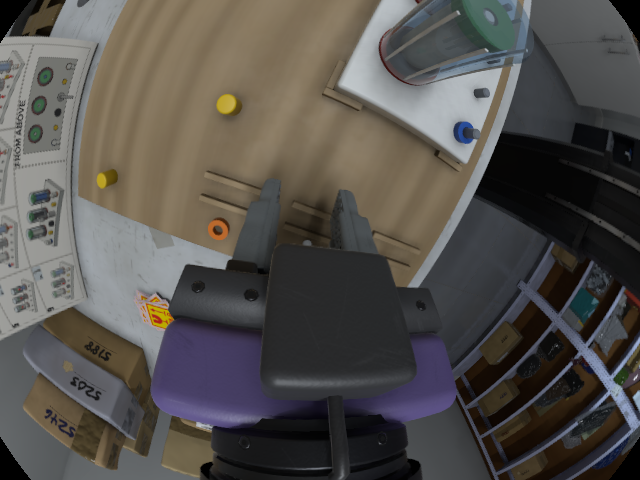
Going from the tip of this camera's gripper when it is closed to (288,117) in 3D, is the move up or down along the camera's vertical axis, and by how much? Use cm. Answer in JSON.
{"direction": "up", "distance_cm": 8.2}

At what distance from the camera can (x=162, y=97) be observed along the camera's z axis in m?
0.152

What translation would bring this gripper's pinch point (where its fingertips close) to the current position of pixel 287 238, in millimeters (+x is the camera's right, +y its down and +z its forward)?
(-25, 26, 78)

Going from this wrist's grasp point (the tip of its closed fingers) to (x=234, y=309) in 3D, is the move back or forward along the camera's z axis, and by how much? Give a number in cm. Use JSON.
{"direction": "back", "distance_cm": 9.4}

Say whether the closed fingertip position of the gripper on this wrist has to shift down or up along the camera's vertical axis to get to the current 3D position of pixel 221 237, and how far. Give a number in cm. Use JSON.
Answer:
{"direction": "down", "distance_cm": 2.5}

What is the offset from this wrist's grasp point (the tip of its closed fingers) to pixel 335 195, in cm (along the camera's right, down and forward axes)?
(2.4, -1.6, 6.2)

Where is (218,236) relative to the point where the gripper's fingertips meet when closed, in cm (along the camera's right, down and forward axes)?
(-9.5, 2.4, 6.0)

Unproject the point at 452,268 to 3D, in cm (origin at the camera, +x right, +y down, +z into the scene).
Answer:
(85.0, 18.3, 127.5)

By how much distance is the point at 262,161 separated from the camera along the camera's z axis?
0.196 m

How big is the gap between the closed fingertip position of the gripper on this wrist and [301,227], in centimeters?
7.3

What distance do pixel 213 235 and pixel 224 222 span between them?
0.75 inches

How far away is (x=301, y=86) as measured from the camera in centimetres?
16.9

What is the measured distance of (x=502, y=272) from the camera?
54.23 inches

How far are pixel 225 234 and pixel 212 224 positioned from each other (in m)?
0.017

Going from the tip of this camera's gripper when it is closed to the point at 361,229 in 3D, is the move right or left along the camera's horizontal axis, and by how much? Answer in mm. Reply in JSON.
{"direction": "right", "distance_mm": 31}

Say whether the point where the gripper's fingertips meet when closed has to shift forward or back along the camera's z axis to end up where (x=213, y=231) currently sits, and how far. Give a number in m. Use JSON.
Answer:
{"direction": "forward", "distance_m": 0.058}

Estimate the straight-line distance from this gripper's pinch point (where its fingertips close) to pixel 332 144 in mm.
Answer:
76

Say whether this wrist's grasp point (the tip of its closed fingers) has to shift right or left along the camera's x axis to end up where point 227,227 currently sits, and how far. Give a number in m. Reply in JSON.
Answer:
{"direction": "left", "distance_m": 0.083}

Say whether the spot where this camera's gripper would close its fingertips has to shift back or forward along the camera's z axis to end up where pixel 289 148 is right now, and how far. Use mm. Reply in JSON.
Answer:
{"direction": "forward", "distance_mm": 38}

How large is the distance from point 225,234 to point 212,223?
0.018 m
